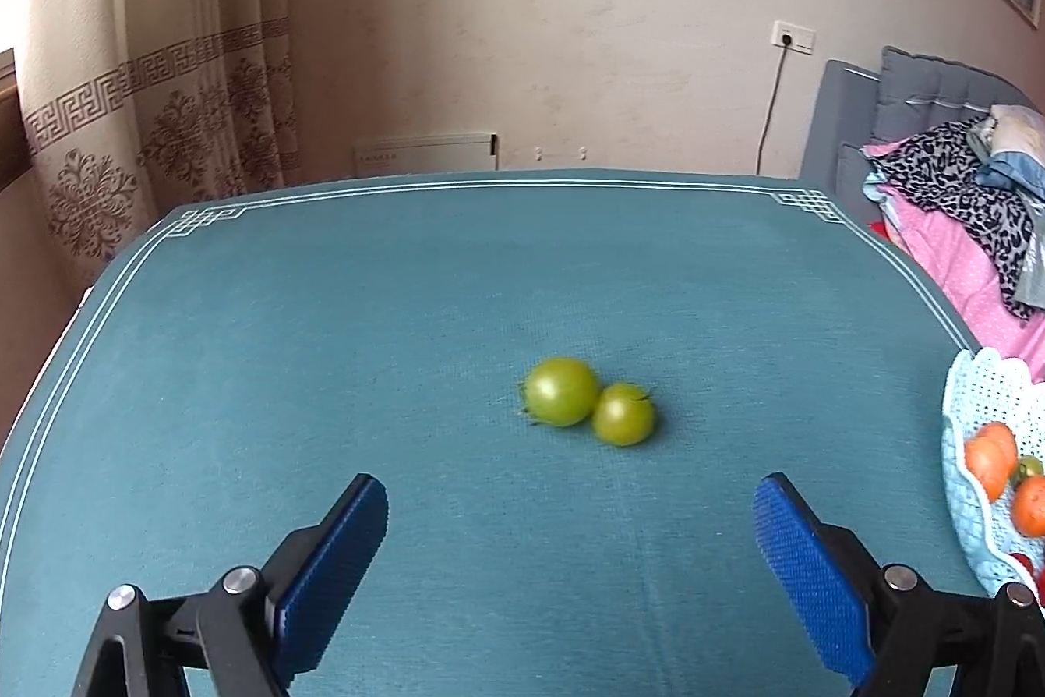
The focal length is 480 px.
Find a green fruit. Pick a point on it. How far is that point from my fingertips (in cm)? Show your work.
Where the fingertips would meet: pixel (566, 474), depth ≈ 13.1 cm
Green fruit: pixel (625, 415), depth ≈ 22.0 cm
Ahead = object depth − fingertip depth = 22.0 − 13.1 = 8.9 cm
Right of the fingertips ≈ 2.7 cm
Down from the fingertips ≈ -0.4 cm
Straight-line distance = √(ahead² + right² + down²) = √(8.9² + 2.7² + (-0.4)²) = 9.3 cm
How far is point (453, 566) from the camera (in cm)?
17.7
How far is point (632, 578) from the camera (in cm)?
18.2
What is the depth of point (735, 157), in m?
1.51
